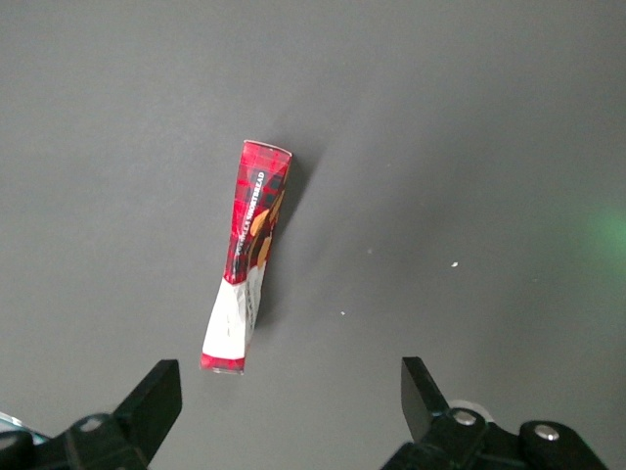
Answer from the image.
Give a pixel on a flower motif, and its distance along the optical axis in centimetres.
I don't see the flower motif anywhere in the frame.
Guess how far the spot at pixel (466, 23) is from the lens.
The spot at pixel (466, 23) sits about 40.9 centimetres away.
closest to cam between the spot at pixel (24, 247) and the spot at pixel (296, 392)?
The nearer one is the spot at pixel (24, 247).
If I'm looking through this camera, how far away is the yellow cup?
I don't see any yellow cup in this image.
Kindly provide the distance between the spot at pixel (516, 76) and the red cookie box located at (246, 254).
About 36.2 centimetres apart.
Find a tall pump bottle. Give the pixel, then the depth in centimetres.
This image doesn't seem to have a tall pump bottle in it.
